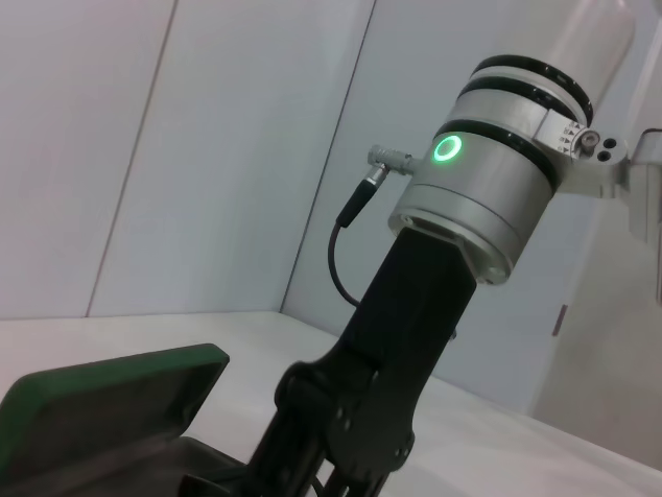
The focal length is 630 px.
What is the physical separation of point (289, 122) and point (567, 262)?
1.333 ft

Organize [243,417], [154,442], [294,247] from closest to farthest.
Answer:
[154,442] → [243,417] → [294,247]

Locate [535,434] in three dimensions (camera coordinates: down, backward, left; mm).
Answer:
(219, -754, -239)

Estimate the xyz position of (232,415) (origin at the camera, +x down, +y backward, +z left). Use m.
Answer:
(0.135, -0.514, 0.080)

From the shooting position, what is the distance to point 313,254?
97.3 cm

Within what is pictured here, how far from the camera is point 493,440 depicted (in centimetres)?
68.2

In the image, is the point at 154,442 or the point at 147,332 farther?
the point at 147,332

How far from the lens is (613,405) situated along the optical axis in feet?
5.535

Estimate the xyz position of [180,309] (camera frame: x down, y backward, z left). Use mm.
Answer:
(74, -769, 183)

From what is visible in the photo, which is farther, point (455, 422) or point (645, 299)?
point (645, 299)

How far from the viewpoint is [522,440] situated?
71.8 cm

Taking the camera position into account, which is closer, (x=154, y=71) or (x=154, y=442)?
(x=154, y=442)

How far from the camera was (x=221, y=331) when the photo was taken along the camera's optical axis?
75.7 centimetres

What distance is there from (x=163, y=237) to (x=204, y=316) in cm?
13.8

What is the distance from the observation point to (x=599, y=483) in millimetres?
646

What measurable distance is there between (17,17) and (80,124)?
0.345 feet

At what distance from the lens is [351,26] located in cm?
91.5

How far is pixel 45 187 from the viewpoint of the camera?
21.89 inches

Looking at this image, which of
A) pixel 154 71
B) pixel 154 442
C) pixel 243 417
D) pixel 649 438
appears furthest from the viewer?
pixel 649 438

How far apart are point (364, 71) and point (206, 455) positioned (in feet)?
2.273

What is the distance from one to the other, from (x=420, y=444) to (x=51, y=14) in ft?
1.594

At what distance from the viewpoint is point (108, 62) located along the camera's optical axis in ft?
1.880

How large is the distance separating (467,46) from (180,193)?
458mm
